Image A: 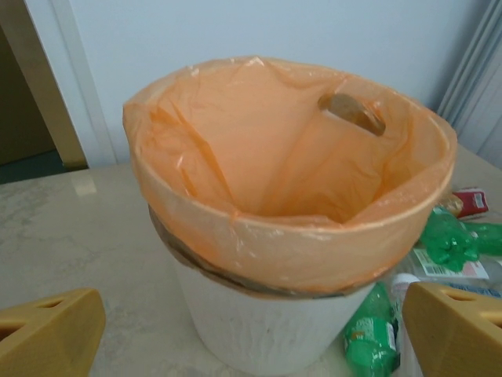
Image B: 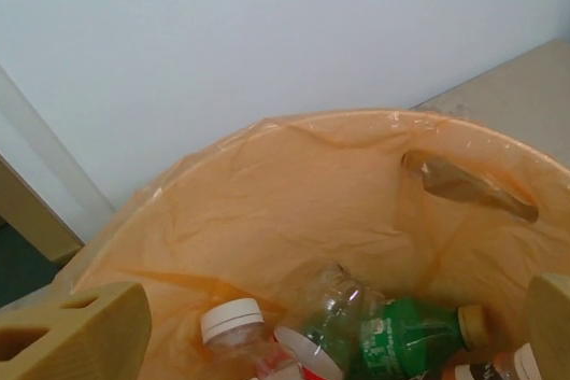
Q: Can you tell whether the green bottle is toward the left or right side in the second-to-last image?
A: right
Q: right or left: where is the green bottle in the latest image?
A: right
